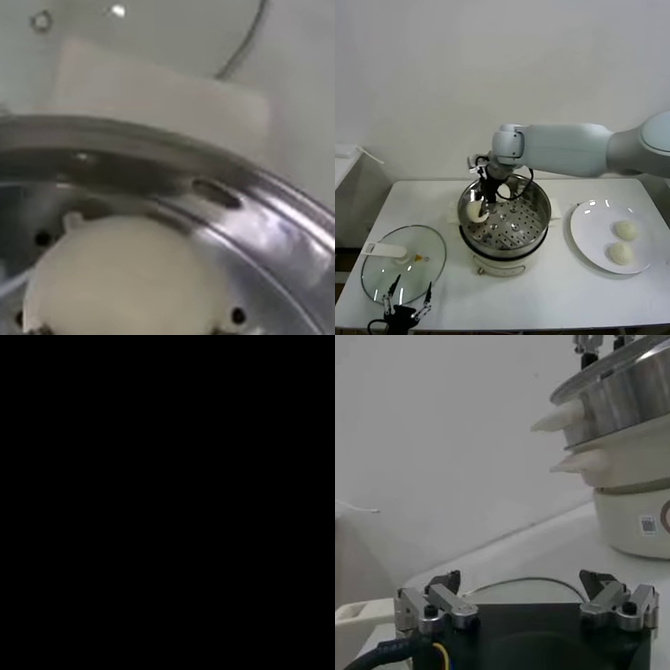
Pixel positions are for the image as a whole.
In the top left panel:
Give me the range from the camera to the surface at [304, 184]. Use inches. 19.1 inches
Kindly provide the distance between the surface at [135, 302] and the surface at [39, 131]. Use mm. 66 millimeters
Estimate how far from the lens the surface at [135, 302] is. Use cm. 23.0 centimeters
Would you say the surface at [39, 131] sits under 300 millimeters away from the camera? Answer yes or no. yes
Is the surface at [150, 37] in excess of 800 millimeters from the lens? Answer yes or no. no
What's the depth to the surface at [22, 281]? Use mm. 266 millimeters
